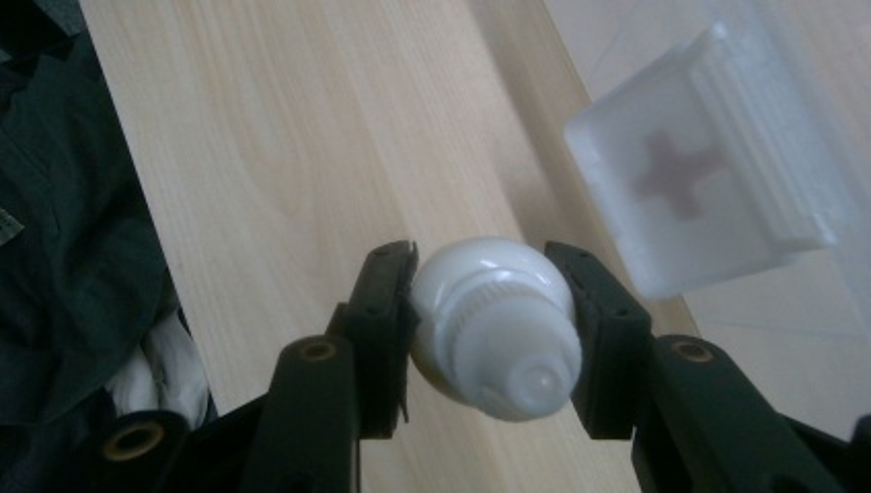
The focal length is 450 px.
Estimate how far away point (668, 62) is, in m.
0.129
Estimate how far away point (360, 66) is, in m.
0.214
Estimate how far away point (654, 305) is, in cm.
20.2
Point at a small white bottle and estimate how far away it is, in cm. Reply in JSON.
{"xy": [498, 344], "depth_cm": 7.1}
